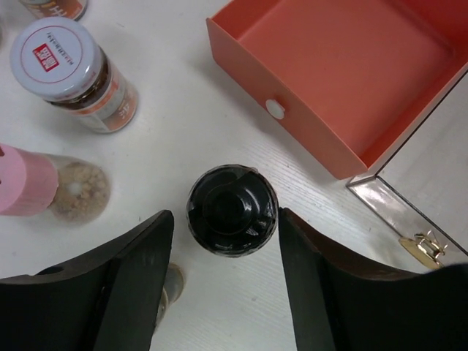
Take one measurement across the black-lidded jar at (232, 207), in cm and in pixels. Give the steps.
Real size ≈ 5.5 cm
Edge pixels: (232, 164), (232, 257)
Size in the image = 257 - 164 = 93 px
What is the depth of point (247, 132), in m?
0.294
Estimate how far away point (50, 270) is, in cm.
7.5
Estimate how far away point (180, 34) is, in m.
0.310
